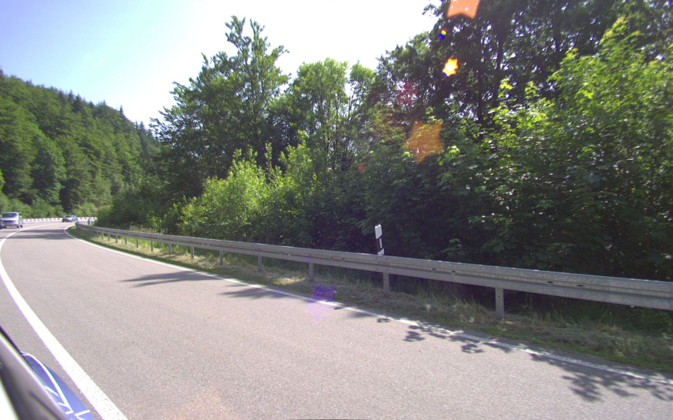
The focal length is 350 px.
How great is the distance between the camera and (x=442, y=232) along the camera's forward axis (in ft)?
26.9

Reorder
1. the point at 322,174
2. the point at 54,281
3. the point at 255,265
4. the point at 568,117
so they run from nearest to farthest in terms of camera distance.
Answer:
the point at 568,117, the point at 54,281, the point at 255,265, the point at 322,174

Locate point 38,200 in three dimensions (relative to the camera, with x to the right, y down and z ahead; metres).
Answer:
(-66.13, -1.77, 79.05)

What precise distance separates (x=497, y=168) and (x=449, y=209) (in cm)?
129

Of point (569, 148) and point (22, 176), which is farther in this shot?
point (22, 176)

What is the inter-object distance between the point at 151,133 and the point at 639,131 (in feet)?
143

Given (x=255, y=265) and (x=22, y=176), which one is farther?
(x=22, y=176)

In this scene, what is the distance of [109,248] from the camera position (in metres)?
17.4

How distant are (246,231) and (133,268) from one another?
6.48 m

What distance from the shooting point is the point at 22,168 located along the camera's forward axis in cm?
7338

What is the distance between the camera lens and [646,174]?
6.99 meters

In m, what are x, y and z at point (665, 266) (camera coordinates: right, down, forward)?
(6.11, 1.02, 6.39)

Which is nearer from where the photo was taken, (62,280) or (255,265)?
(62,280)

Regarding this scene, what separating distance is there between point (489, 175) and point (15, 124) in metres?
95.0

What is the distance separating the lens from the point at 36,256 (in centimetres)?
1336

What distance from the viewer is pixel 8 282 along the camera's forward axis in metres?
7.94

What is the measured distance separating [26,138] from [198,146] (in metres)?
57.8

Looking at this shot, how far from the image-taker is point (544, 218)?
6468 millimetres

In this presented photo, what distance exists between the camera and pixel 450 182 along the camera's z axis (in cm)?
830

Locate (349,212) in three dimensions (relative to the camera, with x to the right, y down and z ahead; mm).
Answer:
(616, 109, 11496)

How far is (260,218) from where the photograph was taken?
14329mm

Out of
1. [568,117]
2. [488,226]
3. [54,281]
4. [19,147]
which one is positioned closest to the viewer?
[488,226]

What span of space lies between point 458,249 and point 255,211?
982cm
